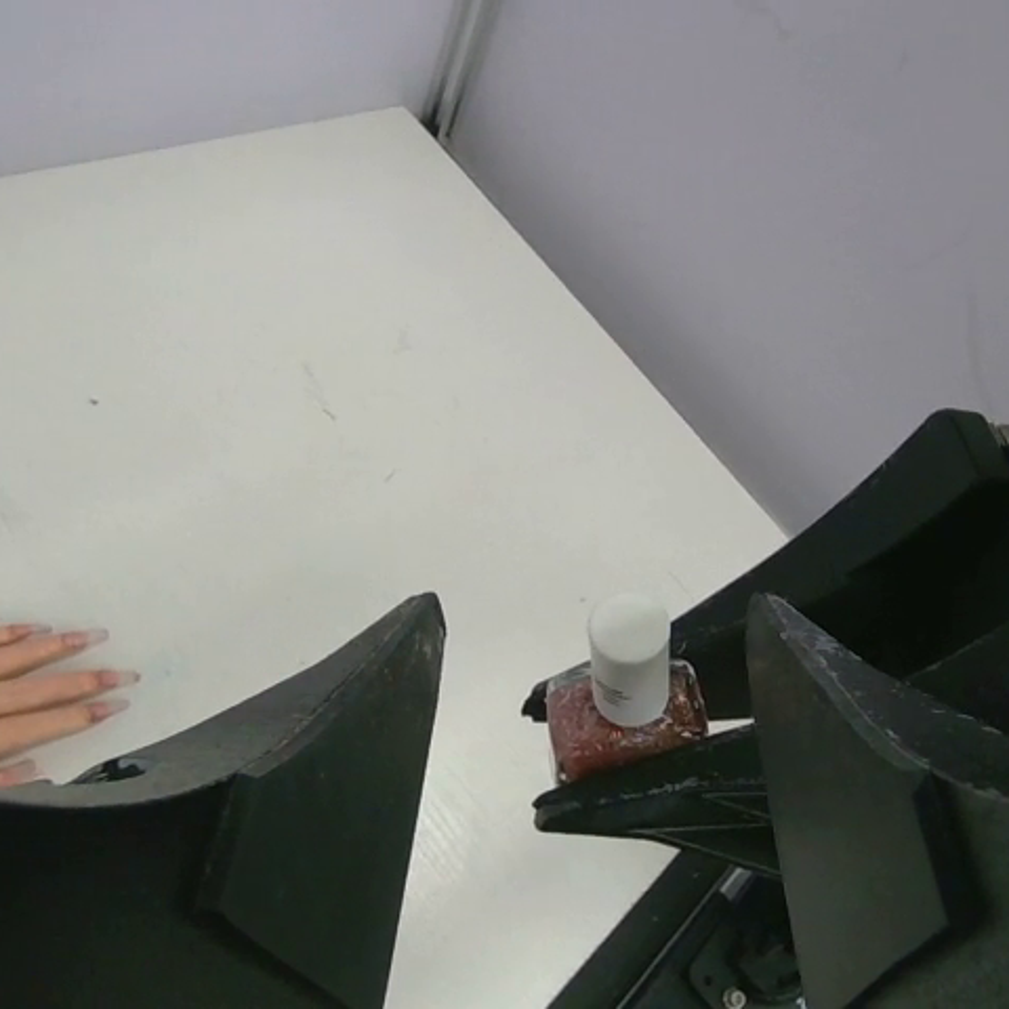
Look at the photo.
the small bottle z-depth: 0.17 m
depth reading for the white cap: 0.16 m
